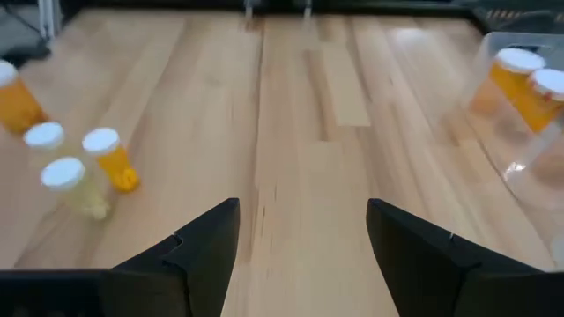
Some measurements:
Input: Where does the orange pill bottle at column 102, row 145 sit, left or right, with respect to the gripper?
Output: From what I can see, left.
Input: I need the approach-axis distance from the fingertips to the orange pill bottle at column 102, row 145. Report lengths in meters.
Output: 0.120 meters forward.
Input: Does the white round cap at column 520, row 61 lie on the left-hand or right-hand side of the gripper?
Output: Easy: right.
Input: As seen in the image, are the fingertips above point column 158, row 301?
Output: Yes.
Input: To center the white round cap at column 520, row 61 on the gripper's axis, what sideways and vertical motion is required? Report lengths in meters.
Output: It's 0.259 meters right and 0.048 meters up in the gripper's frame.
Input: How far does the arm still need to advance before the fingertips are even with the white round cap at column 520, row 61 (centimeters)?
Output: About 24.0 centimeters, forward only.
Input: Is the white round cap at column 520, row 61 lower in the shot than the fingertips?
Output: No.
